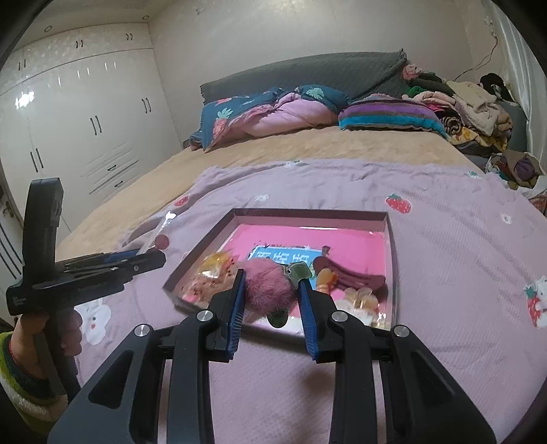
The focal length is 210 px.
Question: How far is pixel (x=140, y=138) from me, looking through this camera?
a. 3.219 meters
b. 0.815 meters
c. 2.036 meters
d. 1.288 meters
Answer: c.

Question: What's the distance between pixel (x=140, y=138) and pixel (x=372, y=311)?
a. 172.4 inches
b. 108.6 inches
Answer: b.

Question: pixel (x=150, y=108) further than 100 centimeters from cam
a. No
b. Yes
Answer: b.

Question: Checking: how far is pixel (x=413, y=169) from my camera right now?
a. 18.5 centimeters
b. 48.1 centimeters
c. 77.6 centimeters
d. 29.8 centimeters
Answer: b.

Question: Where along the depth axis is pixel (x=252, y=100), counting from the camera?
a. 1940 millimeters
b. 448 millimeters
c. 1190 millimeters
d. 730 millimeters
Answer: c.

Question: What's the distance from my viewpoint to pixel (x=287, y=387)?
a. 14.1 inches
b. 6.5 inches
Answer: b.

